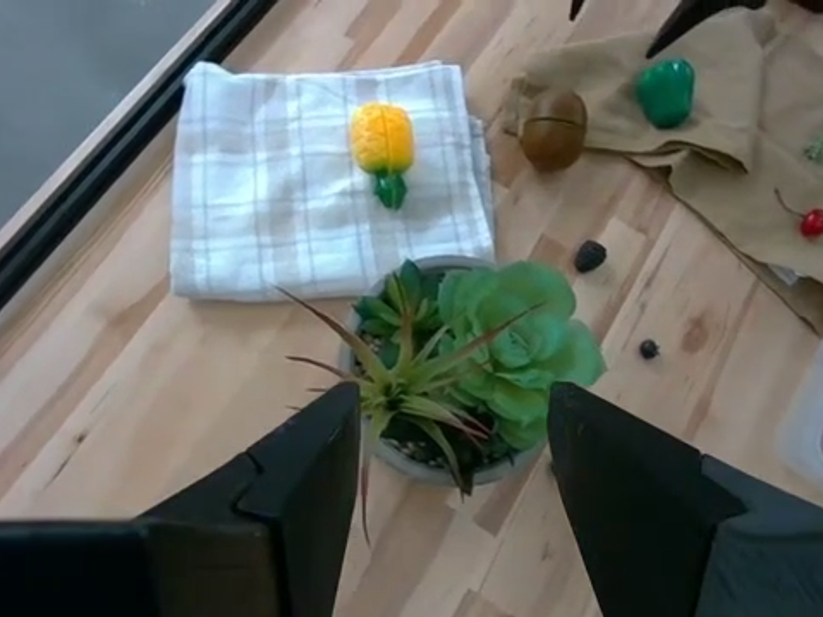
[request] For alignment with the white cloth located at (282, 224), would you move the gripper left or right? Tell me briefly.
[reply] Left, judging by the image.
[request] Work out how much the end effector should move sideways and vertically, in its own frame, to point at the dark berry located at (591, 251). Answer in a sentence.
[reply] Move the gripper 132 millimetres to the right and 51 millimetres down.
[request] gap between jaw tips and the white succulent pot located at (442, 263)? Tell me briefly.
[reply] It's 221 millimetres.
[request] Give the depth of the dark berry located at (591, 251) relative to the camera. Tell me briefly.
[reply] Roughly 450 millimetres from the viewpoint.
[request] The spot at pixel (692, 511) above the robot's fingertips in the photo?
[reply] No.
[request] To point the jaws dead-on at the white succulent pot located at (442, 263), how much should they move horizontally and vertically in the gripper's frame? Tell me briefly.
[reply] Go 5 millimetres to the right and 28 millimetres down.
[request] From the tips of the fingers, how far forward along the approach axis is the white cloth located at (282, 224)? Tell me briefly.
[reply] Estimated 336 millimetres.
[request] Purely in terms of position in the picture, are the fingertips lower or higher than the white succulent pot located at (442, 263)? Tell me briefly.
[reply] The fingertips are lower in the picture.
